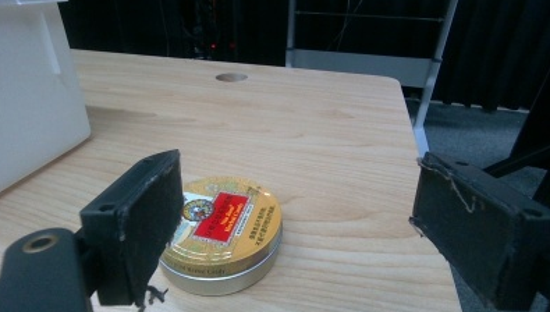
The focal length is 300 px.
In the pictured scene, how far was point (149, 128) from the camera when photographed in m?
0.304

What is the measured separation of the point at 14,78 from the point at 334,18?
181.0 cm

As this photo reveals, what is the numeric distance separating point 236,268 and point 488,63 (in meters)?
2.179

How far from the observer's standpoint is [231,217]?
16.2 centimetres

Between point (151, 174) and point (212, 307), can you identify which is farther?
point (212, 307)

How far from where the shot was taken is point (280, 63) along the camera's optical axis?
1968 millimetres

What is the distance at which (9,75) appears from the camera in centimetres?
19.3

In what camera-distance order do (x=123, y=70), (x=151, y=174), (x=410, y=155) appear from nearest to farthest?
(x=151, y=174), (x=410, y=155), (x=123, y=70)

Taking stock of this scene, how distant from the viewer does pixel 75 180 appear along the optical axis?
8.85 inches

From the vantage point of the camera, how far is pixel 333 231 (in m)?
0.187

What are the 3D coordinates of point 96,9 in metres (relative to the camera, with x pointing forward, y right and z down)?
(1.825, -1.101, -0.908)

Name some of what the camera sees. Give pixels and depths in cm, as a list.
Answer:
- white box (21, 92): 20.3 cm
- tin (227, 229): 15.5 cm

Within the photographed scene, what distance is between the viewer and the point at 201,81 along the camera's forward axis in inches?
17.40

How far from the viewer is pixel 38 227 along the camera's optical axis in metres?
0.181

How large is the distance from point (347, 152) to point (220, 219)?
15.1 centimetres

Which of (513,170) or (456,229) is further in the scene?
(513,170)

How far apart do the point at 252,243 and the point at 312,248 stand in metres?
0.044

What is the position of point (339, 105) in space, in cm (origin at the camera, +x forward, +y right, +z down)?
(37.5, 7.9, -6.3)
